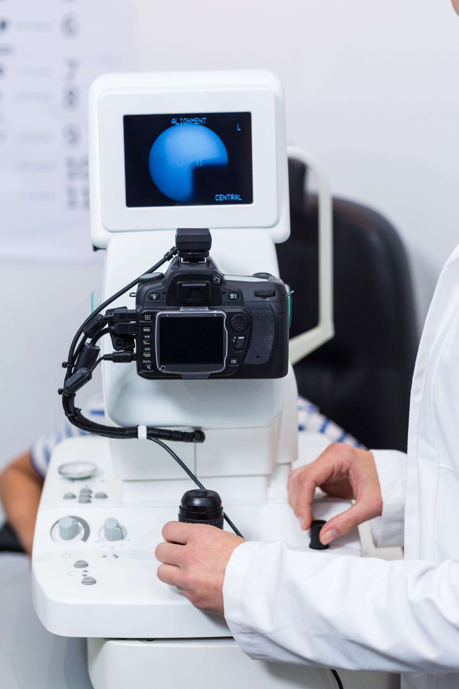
I want to know how far the black dslr camera at pixel <210, 319> is from the display monitor at pixel <188, 159>. Give it in meters.
=> Approx. 0.17 m
I need to know which is nearer the camera, the point at <356, 300> or the black dslr camera at pixel <210, 319>.
=> The black dslr camera at pixel <210, 319>
Is the monitor screen bezel at pixel <193, 212> out past 2 m from the camera? True or false?
=> False
